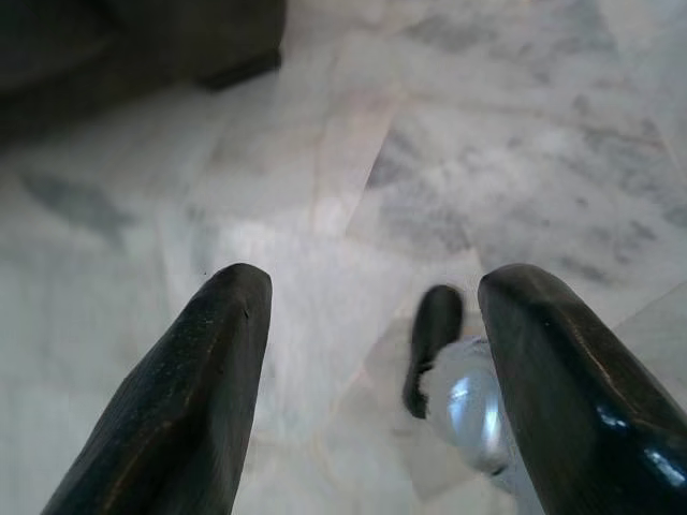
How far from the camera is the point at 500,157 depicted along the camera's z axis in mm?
654

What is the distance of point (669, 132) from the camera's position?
63.7cm

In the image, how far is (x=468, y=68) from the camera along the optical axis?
0.668m

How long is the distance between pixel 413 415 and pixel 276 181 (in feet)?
1.354

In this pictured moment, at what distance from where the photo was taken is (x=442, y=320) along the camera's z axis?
60.8cm

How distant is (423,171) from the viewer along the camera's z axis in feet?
2.173

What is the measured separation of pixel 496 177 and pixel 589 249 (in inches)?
6.76

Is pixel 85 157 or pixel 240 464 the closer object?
pixel 240 464

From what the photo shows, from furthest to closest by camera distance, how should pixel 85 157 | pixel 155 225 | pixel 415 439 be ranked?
pixel 85 157
pixel 155 225
pixel 415 439

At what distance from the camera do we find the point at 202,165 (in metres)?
0.741

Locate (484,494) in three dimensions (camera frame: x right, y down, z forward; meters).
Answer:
(0.200, 0.338, 0.625)

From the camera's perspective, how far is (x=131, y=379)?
63 mm

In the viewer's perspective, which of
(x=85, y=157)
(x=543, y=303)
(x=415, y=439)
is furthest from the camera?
(x=85, y=157)

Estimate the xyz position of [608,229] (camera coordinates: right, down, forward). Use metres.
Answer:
(0.385, -0.045, 0.635)

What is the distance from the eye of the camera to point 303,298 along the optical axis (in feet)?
2.179

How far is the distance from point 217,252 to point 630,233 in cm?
62.4

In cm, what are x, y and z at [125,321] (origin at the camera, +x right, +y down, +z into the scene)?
(-35.7, 9.9, 70.1)

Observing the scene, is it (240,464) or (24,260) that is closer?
(240,464)

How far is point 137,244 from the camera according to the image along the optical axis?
0.734 meters

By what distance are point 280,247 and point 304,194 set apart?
0.090 meters

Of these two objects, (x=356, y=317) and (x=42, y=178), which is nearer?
(x=356, y=317)

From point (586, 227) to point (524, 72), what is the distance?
255 mm

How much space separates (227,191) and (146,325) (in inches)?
9.83
